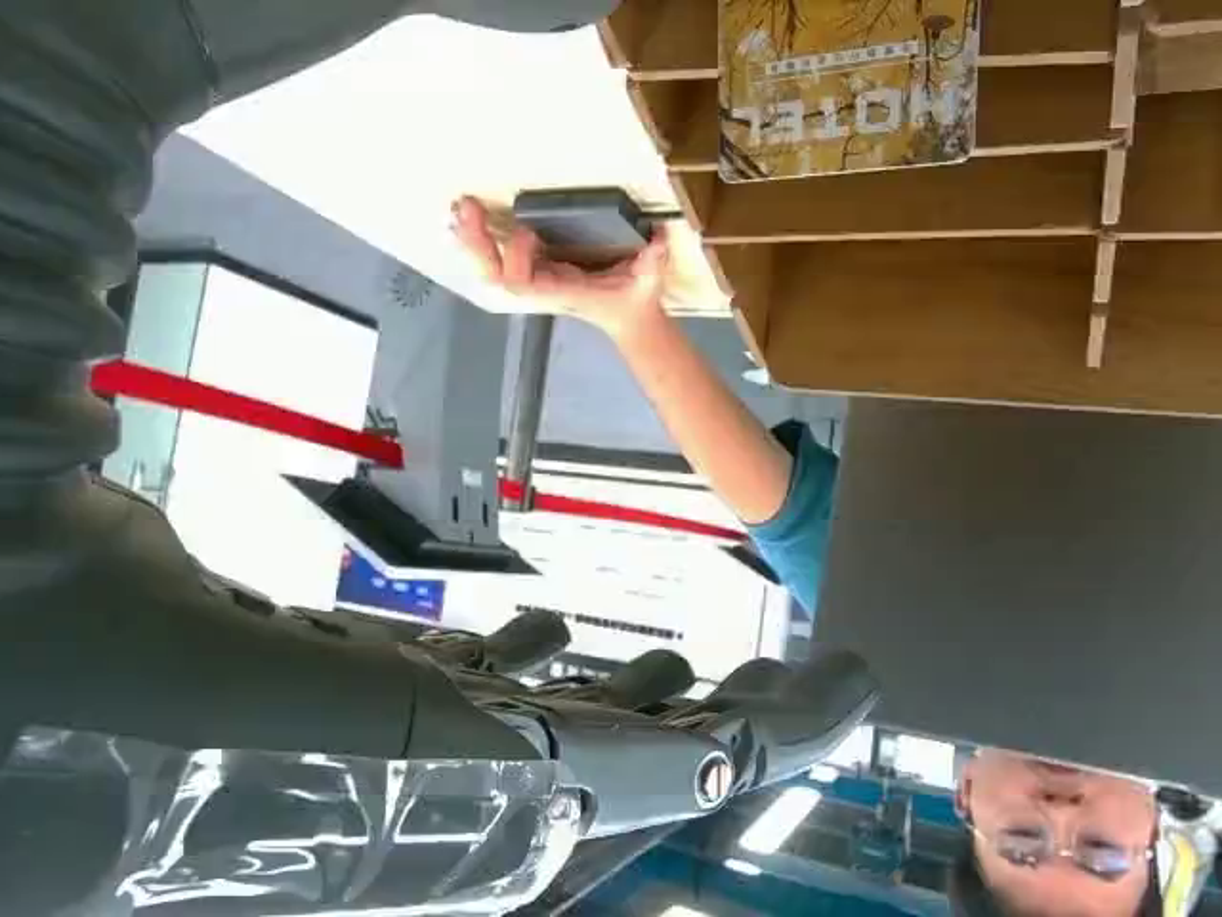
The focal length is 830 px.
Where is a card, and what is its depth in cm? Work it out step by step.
Location: (846, 75)
Endpoints: (718, 90), (976, 90)
Apparent size = 976 - 718 = 258 px
Physical size: about 5.4 cm
Depth = focal length * physical size / apparent size = 830 * 5.4 / 258 = 17.4 cm
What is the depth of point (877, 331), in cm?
25.9
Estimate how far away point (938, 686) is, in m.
0.297
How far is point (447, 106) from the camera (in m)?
0.394
